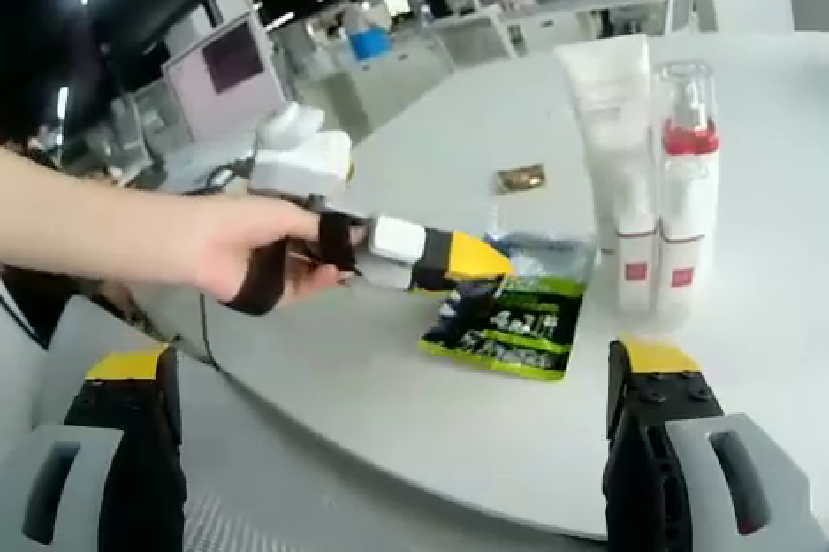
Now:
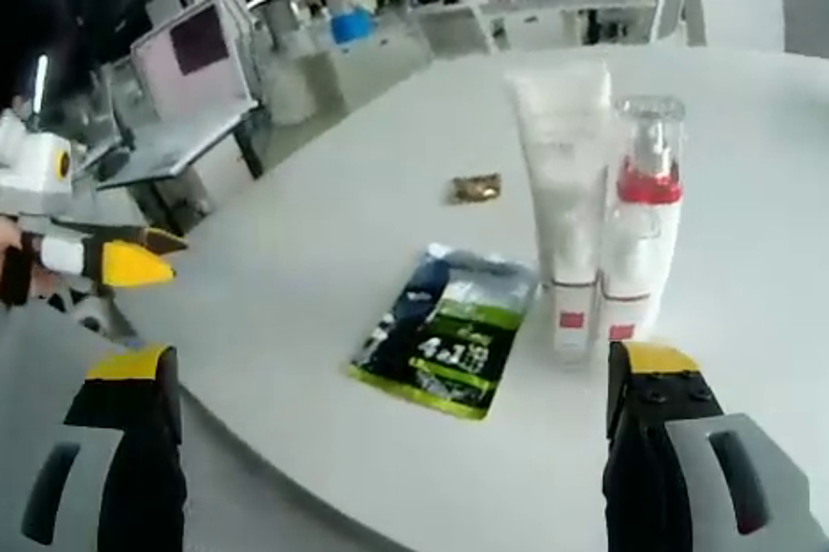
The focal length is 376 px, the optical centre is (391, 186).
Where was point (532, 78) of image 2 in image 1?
[579, 51]
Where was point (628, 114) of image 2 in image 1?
[666, 78]
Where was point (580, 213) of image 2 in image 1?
[635, 167]
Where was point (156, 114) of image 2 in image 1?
[190, 135]
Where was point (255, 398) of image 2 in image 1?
[326, 389]
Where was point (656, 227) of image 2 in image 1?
[704, 168]
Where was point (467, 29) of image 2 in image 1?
[486, 37]
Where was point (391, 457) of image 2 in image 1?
[475, 427]
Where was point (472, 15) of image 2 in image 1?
[490, 23]
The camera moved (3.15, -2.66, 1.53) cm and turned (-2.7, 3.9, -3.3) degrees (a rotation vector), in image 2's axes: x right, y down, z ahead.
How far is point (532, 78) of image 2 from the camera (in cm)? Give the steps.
In image 1: (579, 51)
Lens distortion: too large to triangulate
Depth by eye ≈ 18.5 cm
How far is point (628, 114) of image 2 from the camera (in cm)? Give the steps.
In image 1: (666, 78)
Lens distortion: too large to triangulate
Depth by eye ≈ 16.2 cm
